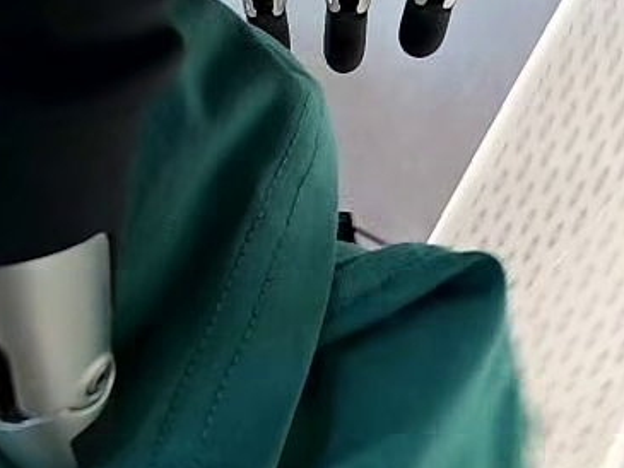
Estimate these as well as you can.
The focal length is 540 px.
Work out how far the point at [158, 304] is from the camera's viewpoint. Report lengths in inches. approx. 4.1 inches
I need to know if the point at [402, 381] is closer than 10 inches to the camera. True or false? true
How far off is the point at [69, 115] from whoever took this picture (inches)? approx. 2.0 inches
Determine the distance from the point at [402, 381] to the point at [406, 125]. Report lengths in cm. approx. 45.5 centimetres
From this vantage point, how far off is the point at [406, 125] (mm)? approx. 548 millimetres
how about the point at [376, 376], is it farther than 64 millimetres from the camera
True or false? true
